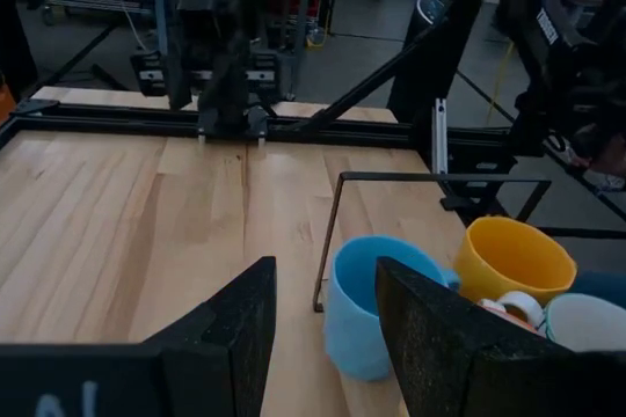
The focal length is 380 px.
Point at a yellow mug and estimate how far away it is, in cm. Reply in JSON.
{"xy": [510, 260], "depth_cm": 35.7}
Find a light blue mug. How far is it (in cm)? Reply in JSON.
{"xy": [354, 336], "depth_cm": 29.3}
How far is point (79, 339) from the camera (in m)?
0.367
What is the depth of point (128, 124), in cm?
67.1
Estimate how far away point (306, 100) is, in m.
2.946
